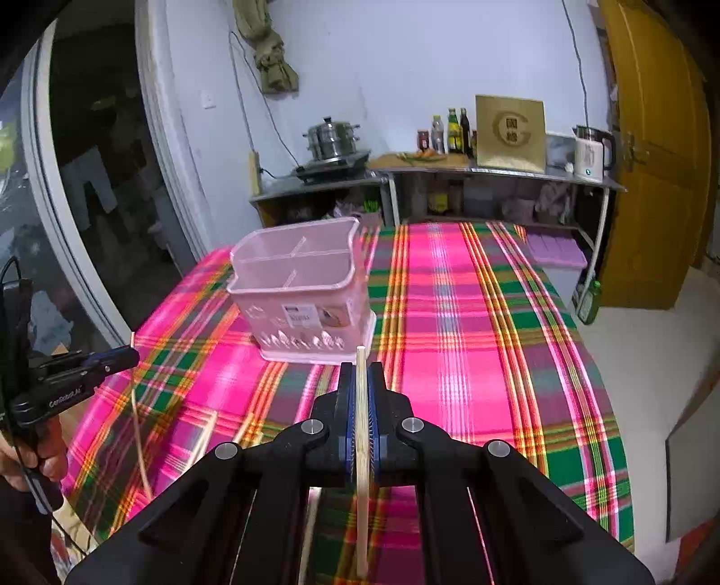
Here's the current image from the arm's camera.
Work out how far the surface at [374, 349] is from the camera's viewpoint. Use inches. Reply in plain English. Answer: The surface at [374, 349] sits about 13.1 inches away.
depth of the surface at [548, 161]
Use inches. Reply in plain English. Answer: That's 38.4 inches.
Pick the farther one: the surface at [386, 143] or the surface at [456, 136]. Reply in plain English. Answer: The surface at [386, 143] is the more distant one.
Of the surface at [383, 90] and the surface at [507, 140], which sits deeper in the scene? Reply in plain English. Answer: I think the surface at [383, 90].
Estimate the distance from the camera to the surface at [333, 476]. Use inches. Reply in plain English. Answer: 2.6 inches, roughly.
Distance from the surface at [548, 161] to the surface at [333, 476] in inches? Reply in plain English. Answer: About 58.7 inches, straight-line.
